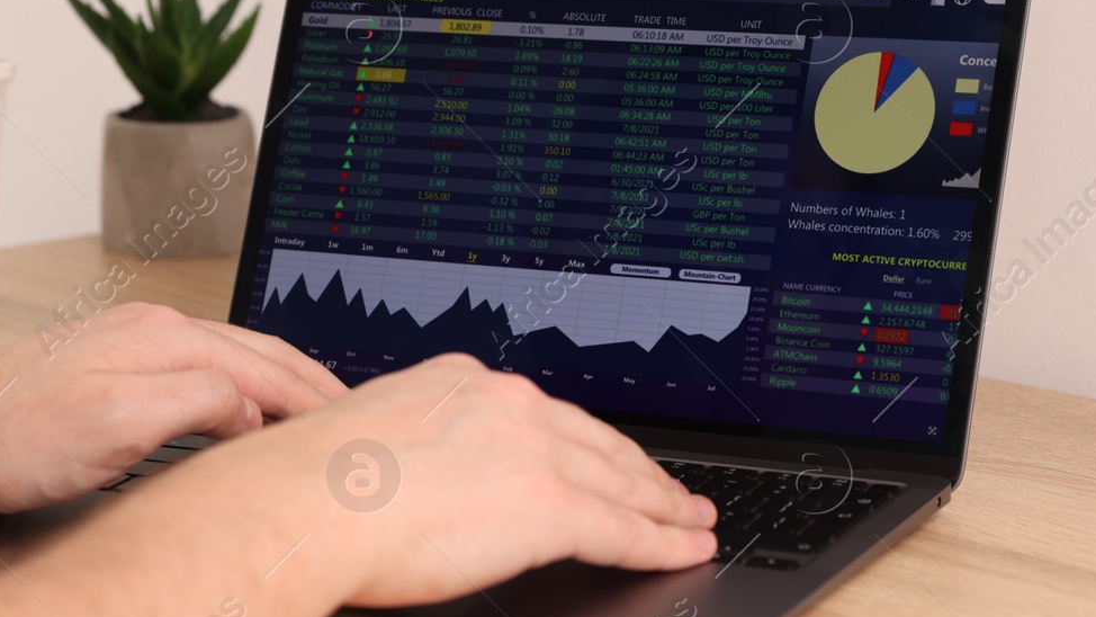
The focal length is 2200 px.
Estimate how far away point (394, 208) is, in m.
0.785
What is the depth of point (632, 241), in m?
0.757
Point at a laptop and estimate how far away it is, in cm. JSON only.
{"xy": [644, 226], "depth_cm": 75.7}
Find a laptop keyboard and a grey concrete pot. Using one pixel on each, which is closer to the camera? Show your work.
Laptop keyboard: at (734, 494), depth ≈ 68.6 cm
Grey concrete pot: at (176, 186), depth ≈ 97.1 cm
Comparison: 68.6 < 97.1
Closer to the camera: laptop keyboard
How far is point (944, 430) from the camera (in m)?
0.708
